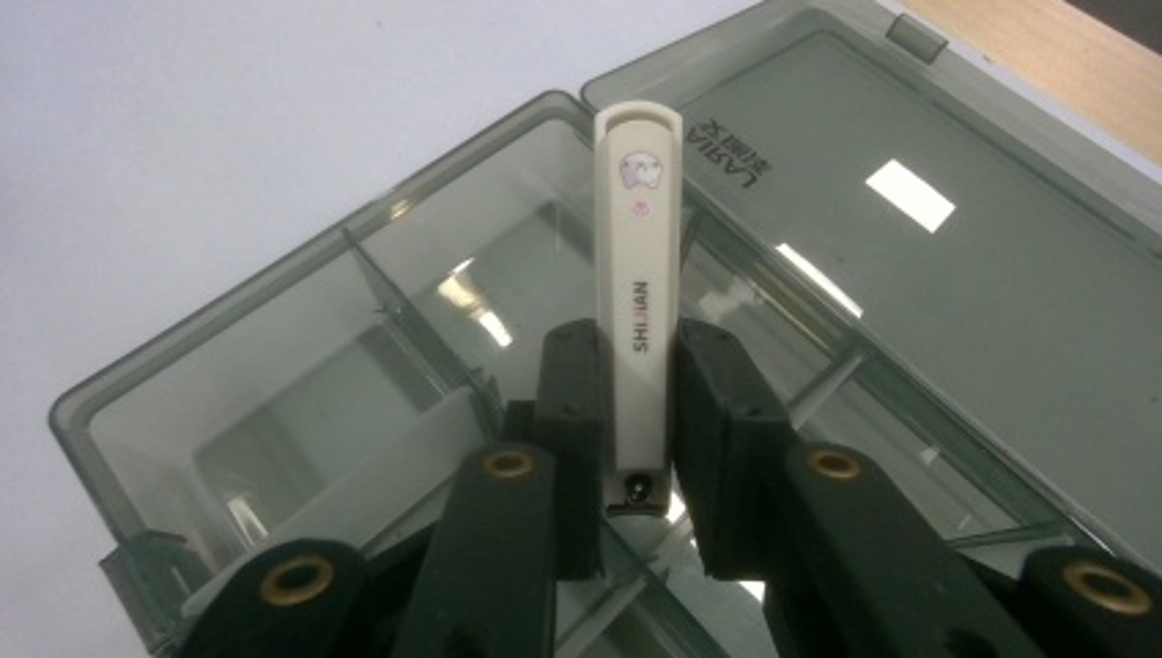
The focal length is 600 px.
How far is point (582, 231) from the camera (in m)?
0.18
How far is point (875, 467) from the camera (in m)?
0.07
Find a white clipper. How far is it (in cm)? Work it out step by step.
Location: (639, 127)
Edges: (638, 102), (638, 511)
Apparent size = 511 - 102 = 409 px
True size: about 6.1 cm
Distance = focal length * true size / apparent size = 600 * 6.1 / 409 = 8.9 cm
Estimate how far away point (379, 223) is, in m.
0.13
